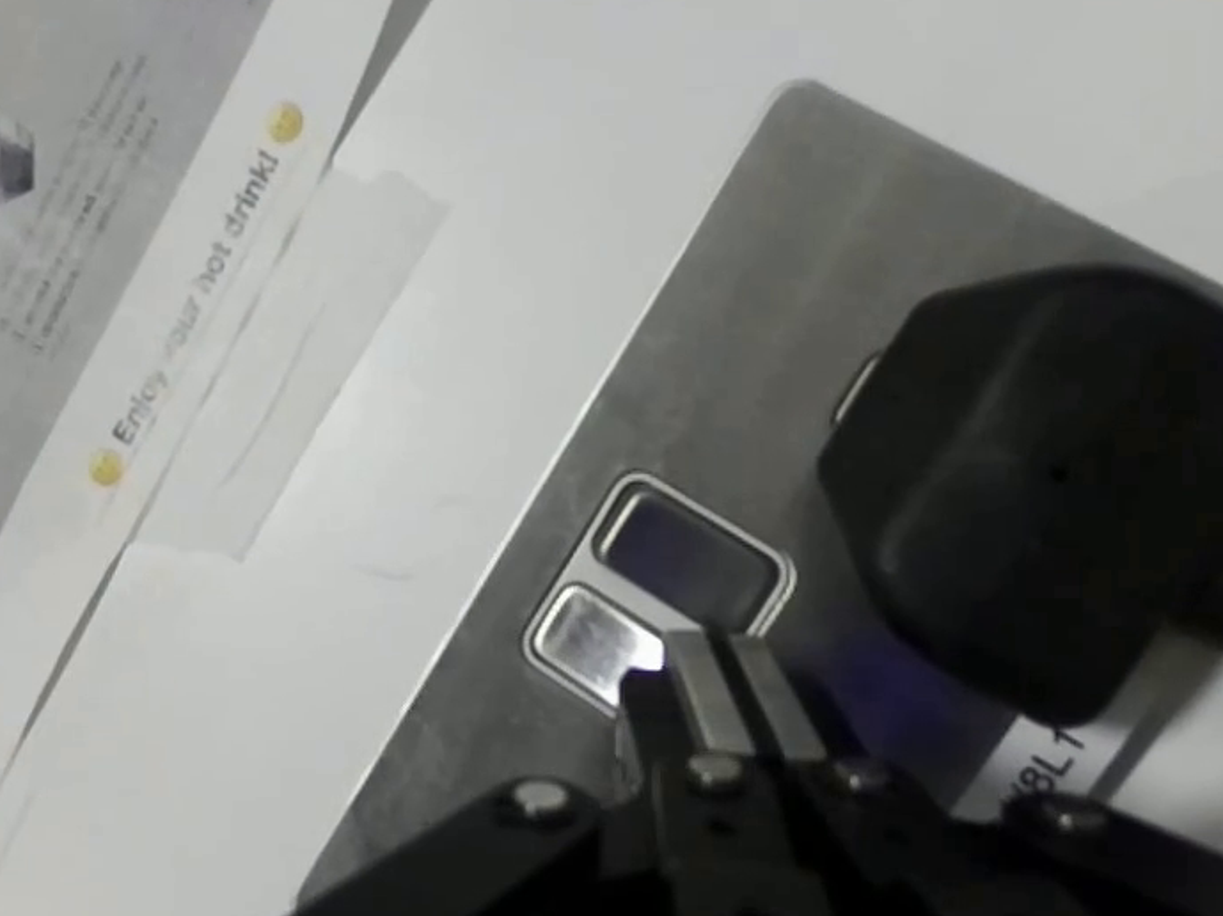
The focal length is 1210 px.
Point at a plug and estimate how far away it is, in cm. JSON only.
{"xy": [1076, 416], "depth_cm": 13.6}
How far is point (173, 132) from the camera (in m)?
0.197
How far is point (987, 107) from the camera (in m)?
0.162
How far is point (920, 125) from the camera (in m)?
0.165
